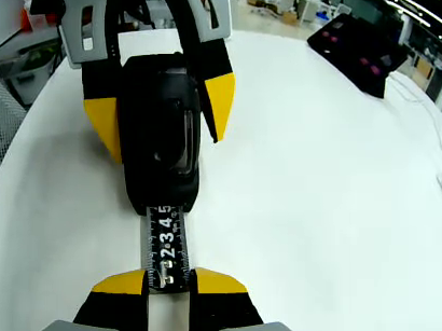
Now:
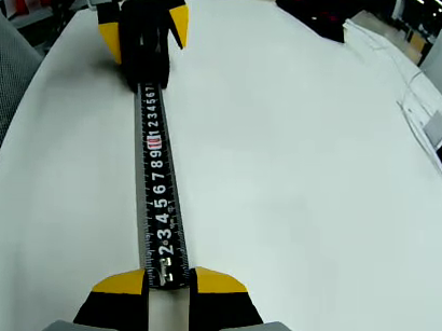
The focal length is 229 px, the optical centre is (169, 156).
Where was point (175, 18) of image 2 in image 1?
[212, 95]
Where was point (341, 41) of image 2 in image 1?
[380, 97]
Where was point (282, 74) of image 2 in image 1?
[339, 176]
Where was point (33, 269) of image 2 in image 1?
out of view
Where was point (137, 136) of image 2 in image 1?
hidden
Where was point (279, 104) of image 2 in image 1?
[337, 234]
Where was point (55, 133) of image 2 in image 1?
[30, 271]
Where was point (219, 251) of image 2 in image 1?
out of view
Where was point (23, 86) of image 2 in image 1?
out of view
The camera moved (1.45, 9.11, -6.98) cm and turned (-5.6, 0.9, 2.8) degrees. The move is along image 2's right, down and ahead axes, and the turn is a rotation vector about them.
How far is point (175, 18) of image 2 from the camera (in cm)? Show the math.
In image 1: (212, 95)
Lens distortion: too large to triangulate
Estimated depth: about 20.7 cm
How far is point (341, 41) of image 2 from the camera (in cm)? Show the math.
In image 1: (380, 97)
Lens distortion: too large to triangulate
Estimated depth: about 32.6 cm
